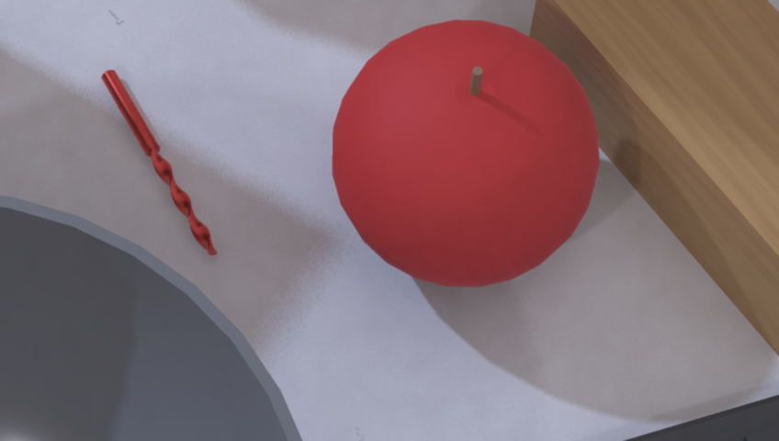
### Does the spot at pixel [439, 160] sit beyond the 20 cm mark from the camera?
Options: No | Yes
Yes

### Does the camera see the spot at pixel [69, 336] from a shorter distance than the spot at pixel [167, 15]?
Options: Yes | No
Yes

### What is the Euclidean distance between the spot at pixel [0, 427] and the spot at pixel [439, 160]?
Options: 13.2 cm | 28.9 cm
13.2 cm

